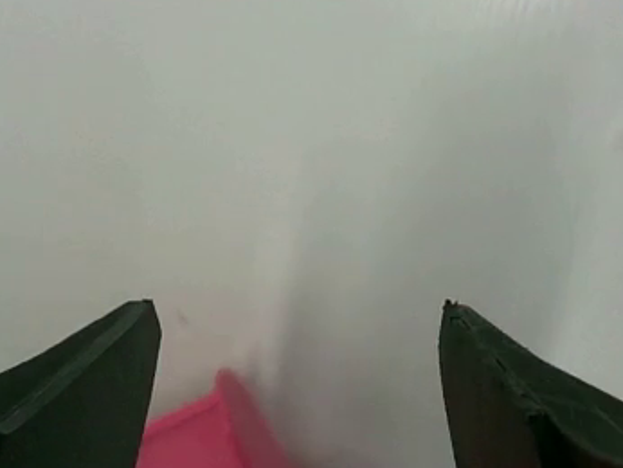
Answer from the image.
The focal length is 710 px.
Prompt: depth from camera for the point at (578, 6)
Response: Approx. 11.2 in

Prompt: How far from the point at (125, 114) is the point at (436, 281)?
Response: Approx. 6.7 in

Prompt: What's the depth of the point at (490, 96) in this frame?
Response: Approx. 11.9 in

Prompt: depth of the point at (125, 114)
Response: Approx. 13.5 in

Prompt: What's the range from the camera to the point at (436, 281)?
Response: Approx. 12.9 in

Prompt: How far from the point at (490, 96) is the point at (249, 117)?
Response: Approx. 4.3 in

